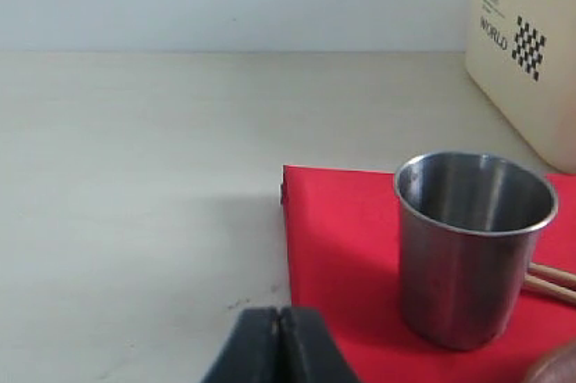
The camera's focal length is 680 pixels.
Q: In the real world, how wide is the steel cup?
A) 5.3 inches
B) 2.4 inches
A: B
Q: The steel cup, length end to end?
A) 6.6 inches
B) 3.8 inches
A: B
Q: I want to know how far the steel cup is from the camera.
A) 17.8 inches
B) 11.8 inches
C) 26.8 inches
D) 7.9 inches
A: B
